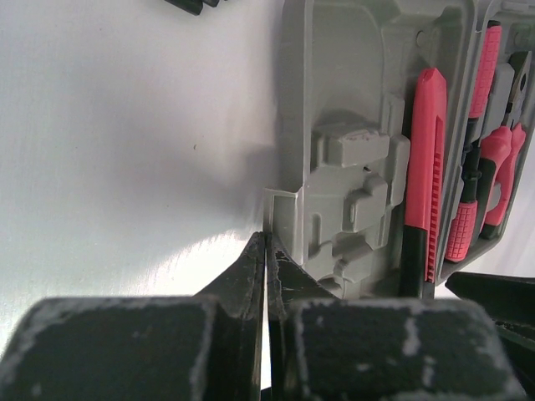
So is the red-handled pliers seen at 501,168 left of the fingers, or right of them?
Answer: right
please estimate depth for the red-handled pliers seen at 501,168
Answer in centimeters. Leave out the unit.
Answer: 27.1
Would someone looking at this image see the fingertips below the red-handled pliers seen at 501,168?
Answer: yes
